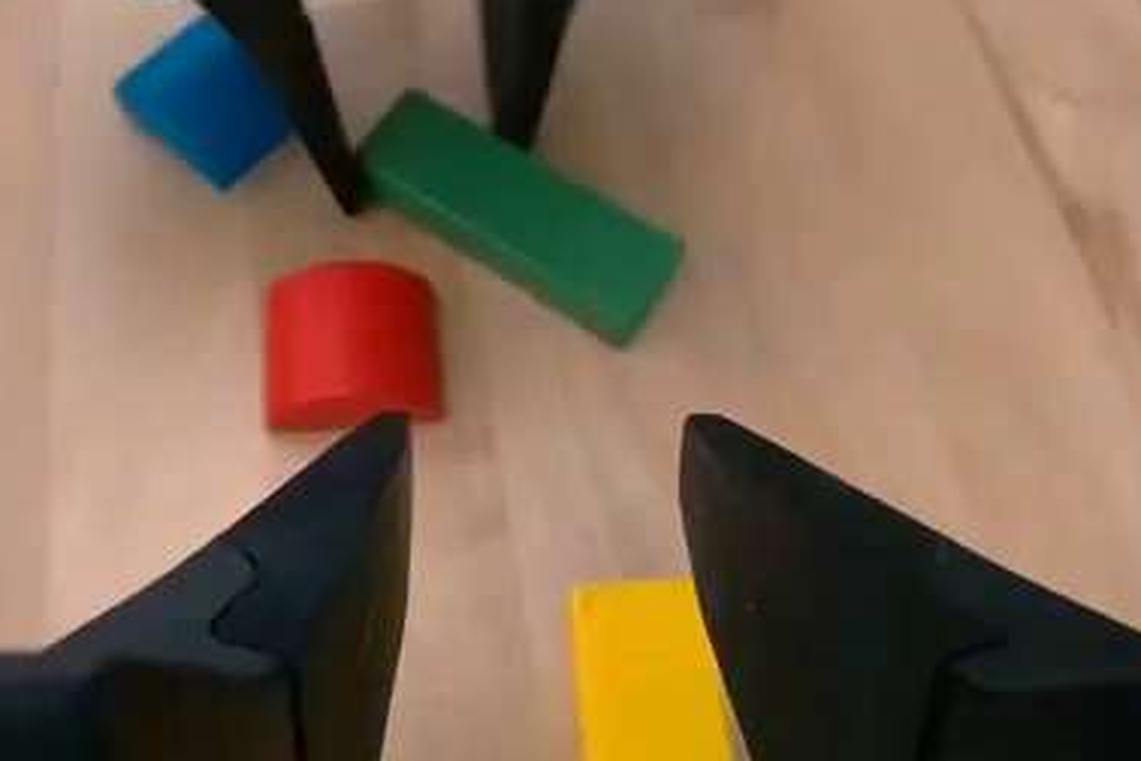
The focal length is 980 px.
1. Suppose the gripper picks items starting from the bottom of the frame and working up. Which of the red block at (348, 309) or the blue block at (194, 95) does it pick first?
The red block
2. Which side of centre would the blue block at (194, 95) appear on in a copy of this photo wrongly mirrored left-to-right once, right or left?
Right
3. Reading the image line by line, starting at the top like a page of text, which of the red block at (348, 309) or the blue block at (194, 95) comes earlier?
The blue block
